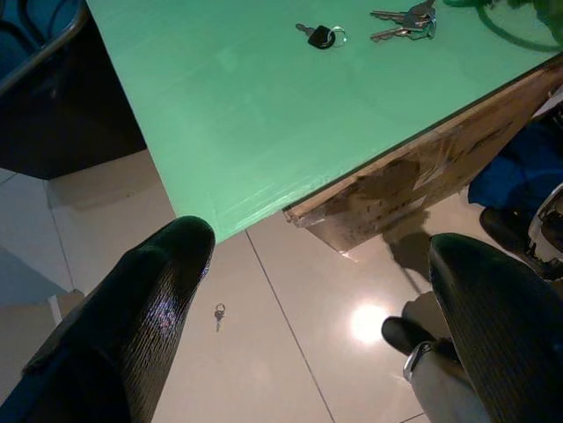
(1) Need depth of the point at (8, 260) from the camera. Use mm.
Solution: 997 millimetres
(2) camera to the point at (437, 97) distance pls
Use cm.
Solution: 28.5 centimetres
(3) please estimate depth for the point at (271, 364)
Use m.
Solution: 0.790 metres
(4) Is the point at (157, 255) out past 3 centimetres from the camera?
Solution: yes
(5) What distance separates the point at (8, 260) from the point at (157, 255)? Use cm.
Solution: 120.2 centimetres
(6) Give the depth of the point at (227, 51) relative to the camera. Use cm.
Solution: 33.2 centimetres
